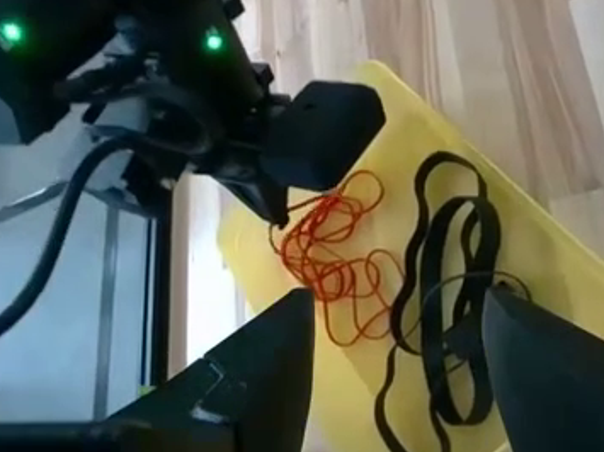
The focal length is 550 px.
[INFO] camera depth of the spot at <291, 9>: 0.550 metres
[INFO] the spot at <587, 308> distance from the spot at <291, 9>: 0.398 metres
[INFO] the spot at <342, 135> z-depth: 0.233 metres
